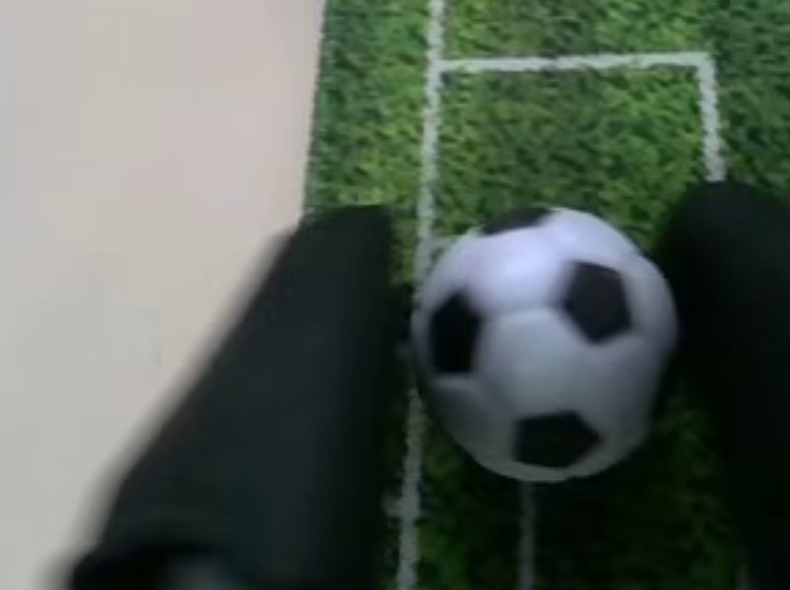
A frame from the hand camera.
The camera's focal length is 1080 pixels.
Not the length, the width: how wide is the soccer ball located at <548, 337>, in mm?
Something like 20 mm.
camera to the soccer ball located at <548, 337> distance pls
Answer in mm.
It's roughly 80 mm from the lens.
